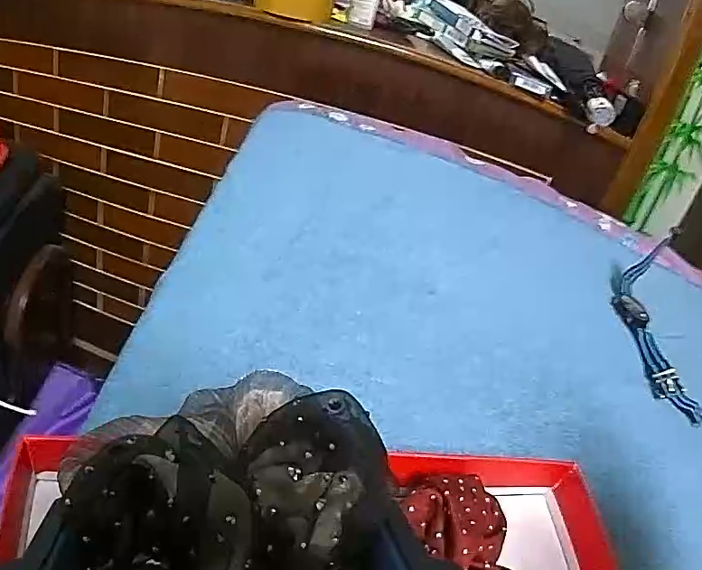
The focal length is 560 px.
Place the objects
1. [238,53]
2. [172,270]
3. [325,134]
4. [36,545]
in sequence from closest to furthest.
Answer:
[36,545]
[172,270]
[325,134]
[238,53]

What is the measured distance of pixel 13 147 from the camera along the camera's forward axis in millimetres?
761

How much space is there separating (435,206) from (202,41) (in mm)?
432

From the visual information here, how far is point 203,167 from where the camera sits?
2.707 ft

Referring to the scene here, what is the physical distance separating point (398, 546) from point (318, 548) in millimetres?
16

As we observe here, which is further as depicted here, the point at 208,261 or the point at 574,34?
the point at 574,34

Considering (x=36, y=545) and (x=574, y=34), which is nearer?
(x=36, y=545)

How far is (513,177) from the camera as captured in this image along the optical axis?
0.65 m

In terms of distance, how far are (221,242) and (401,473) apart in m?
0.21

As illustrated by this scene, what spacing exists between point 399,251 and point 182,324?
0.19 metres

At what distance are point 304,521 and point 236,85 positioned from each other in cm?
73.9

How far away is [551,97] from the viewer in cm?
74.4

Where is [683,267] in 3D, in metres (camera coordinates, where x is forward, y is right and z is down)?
(0.677, 0.469, -0.041)

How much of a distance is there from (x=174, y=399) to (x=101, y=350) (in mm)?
946

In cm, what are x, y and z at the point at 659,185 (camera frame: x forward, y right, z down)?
(95.4, 60.7, -20.9)

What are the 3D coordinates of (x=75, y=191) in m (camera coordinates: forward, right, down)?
(0.890, -0.476, -0.179)

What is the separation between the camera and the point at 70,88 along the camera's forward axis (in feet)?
2.56

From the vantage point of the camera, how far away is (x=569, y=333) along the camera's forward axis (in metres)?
0.43

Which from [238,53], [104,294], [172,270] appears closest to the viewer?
[172,270]

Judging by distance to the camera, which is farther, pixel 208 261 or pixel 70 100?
pixel 70 100

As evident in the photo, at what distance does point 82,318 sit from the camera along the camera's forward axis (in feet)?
3.45

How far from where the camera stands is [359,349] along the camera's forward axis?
1.074 feet

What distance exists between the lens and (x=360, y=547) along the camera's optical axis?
102 mm
